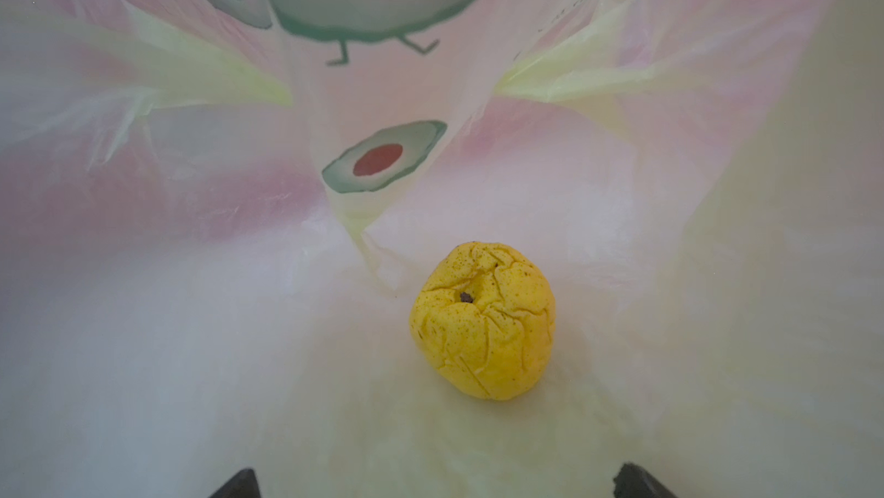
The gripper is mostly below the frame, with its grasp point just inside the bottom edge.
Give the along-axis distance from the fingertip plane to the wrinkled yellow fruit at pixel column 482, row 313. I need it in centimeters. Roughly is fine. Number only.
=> 8
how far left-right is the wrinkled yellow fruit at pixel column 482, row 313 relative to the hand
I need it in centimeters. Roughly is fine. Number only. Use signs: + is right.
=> 2
